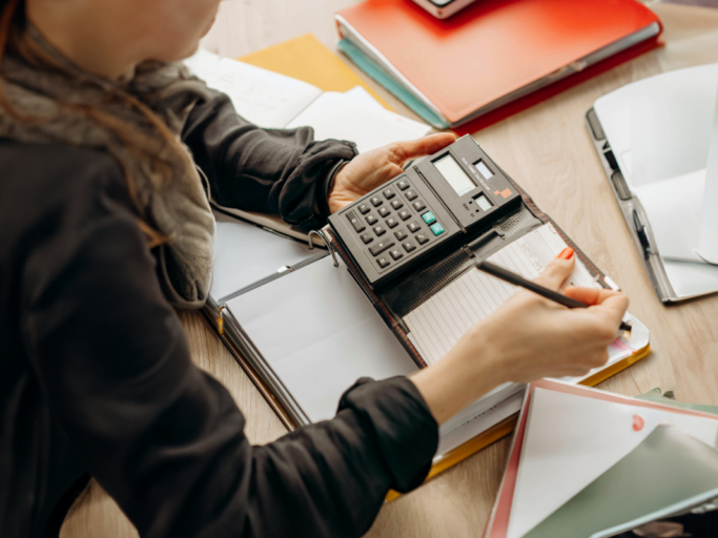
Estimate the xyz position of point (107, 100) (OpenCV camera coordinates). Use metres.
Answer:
(-0.18, -0.12, 0.47)

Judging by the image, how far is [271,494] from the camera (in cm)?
52

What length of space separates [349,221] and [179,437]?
28cm

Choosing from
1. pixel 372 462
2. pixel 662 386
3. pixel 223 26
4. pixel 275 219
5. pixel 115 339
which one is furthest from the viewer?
pixel 223 26

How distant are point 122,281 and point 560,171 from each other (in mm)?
554

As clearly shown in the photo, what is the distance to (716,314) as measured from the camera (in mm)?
663

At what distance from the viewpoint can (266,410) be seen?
2.10ft

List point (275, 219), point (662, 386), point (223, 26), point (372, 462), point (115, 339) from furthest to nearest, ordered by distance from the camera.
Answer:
point (223, 26) > point (275, 219) > point (662, 386) > point (372, 462) > point (115, 339)

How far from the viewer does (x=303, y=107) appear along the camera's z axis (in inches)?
34.4

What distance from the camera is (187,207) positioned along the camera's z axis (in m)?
0.60

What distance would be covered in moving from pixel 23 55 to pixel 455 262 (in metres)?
0.40

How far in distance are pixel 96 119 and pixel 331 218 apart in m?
0.26

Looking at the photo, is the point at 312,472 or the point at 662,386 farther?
the point at 662,386

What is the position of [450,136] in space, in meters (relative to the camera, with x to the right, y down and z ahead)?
(0.10, -0.15, 0.73)

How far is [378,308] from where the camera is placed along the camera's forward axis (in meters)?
0.65

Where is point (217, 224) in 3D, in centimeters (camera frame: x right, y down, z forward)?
(-16, -5, 77)

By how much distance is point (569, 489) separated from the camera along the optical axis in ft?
1.78

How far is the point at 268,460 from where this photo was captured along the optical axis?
522mm

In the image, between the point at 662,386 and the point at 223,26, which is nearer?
the point at 662,386

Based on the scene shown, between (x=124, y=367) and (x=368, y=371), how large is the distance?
0.81 ft

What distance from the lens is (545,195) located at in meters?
0.78

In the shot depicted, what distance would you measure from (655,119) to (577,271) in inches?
11.7

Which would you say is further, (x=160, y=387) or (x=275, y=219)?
(x=275, y=219)
